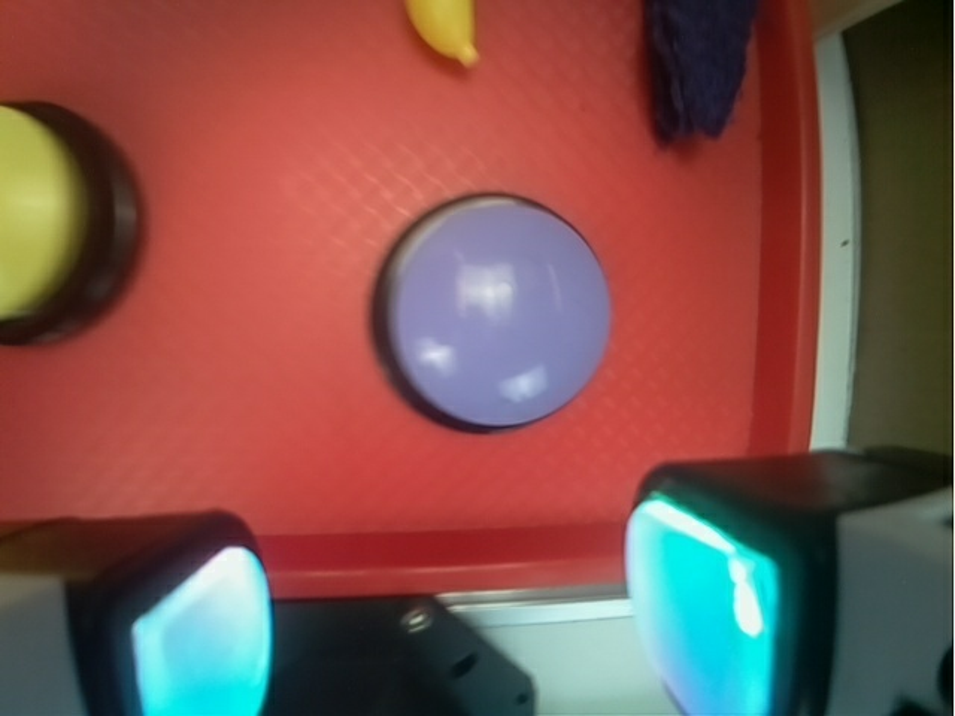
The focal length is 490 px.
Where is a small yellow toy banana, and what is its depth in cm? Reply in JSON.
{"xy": [445, 29], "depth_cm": 16.2}
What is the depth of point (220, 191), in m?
0.172
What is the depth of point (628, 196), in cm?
19.1
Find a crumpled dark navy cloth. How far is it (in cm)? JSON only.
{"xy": [699, 69], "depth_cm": 17.0}
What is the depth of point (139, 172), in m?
0.167
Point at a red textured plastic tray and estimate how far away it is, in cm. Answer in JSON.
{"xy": [267, 343], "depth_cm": 18.0}
